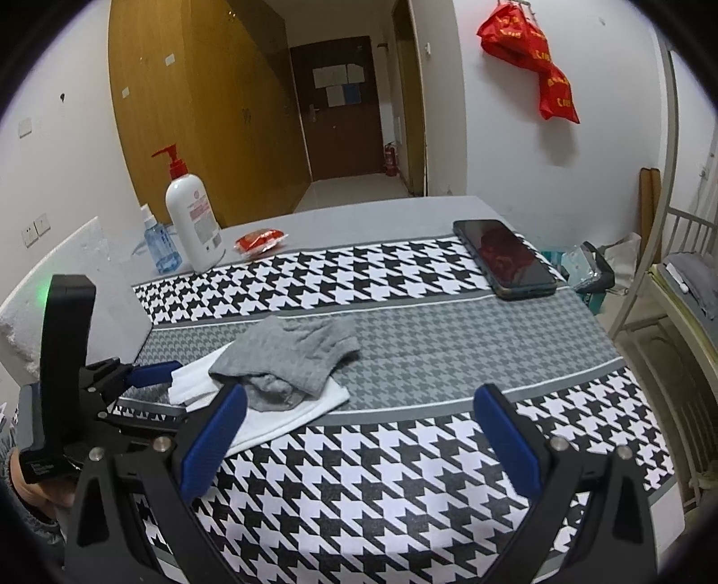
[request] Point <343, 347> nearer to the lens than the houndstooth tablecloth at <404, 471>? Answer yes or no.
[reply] No.
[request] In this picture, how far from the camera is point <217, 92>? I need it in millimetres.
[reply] 1089
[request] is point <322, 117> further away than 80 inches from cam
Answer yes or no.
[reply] Yes.
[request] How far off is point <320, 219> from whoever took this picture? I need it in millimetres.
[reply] 444
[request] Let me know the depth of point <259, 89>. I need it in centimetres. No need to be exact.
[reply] 166
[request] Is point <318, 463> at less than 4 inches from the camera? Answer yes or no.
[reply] No.
